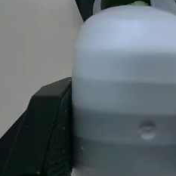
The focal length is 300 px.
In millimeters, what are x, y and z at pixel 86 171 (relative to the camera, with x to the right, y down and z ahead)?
(0, 23, 86)

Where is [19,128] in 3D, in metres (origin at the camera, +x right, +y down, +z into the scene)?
(-0.016, 0.009, 0.070)

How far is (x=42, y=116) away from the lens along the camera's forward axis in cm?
7.1

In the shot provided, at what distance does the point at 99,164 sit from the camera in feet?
0.272

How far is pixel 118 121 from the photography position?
7.8cm

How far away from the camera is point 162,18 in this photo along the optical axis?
8.2 cm

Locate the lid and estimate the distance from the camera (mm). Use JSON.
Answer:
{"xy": [139, 72], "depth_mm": 76}

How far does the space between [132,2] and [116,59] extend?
73 mm

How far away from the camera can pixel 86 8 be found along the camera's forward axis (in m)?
0.143

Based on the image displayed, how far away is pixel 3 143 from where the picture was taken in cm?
6.8

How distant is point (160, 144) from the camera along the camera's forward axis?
0.259 feet

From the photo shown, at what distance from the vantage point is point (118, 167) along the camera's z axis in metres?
0.081

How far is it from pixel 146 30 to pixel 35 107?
0.117 feet

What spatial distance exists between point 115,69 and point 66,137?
0.023m
